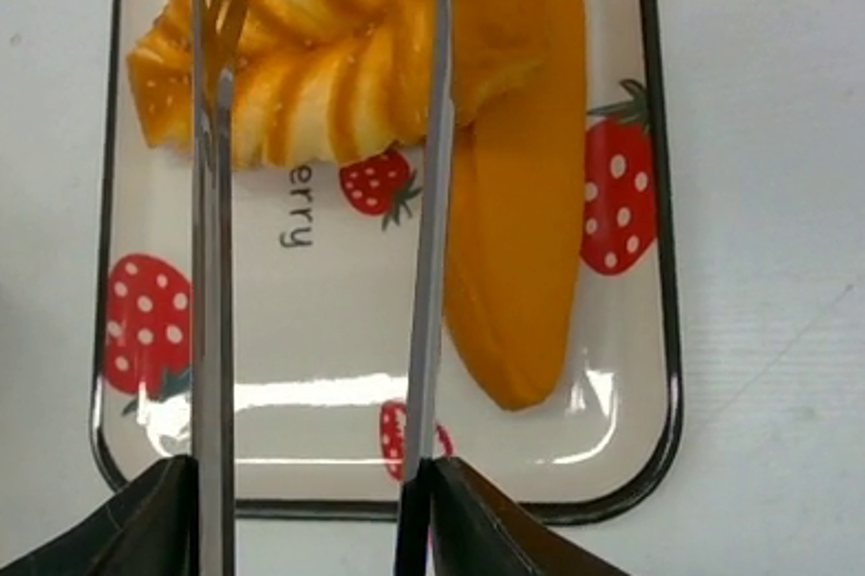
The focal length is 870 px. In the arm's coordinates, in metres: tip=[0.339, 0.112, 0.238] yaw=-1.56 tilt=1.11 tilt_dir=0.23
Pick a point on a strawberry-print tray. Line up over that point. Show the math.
Strawberry-print tray: at (327, 237)
Spot straight below the gripper: (535, 470)
Gap right in the image ≈ -0.090 m
Gap up in the image ≈ 0.108 m
Image right, in the arm's axes = (cos(yaw), sin(yaw)) = (cos(-1.56), sin(-1.56)) = (0.011, -1.000)
Image up, in the arm's axes = (-sin(yaw), cos(yaw)) = (1.000, 0.011)
Move = gap right × image right + gap up × image up = -0.090 × (0.011, -1.000) + 0.108 × (1.000, 0.011) = (0.107, 0.091) m
Target = tip + move = (0.339, 0.112) + (0.107, 0.091) = (0.446, 0.203) m
Distance to move = √(0.107² + 0.091²) = 0.140 m
Lined up to begin with (within 0.02 m)? 0.140 ≥ 0.02, so no
